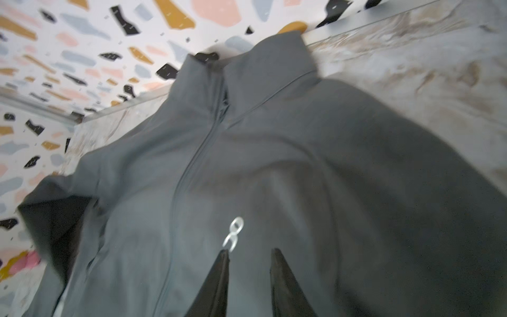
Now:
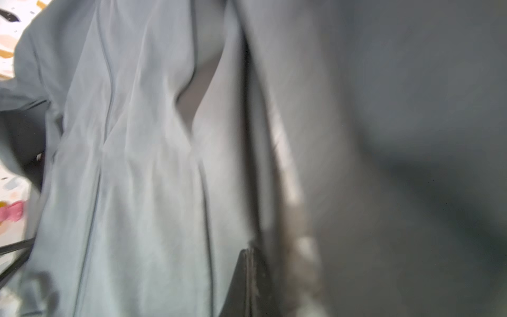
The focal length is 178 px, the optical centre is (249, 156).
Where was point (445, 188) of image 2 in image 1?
out of view
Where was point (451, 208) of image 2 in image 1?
out of view
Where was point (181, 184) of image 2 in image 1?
out of view
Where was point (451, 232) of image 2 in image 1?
out of view
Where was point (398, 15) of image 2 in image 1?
out of view
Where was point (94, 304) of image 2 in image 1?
out of view
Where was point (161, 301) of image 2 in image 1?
out of view
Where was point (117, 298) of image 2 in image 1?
out of view
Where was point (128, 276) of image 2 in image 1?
out of view
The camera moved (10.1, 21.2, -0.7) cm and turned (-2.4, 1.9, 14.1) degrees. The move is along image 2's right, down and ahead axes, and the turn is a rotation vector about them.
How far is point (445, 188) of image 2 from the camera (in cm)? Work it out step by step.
In image 1: out of view, so can't triangulate
Estimated depth ≈ 6.6 cm
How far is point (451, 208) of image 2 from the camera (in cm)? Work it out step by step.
In image 1: out of view, so can't triangulate
Estimated depth ≈ 6.5 cm
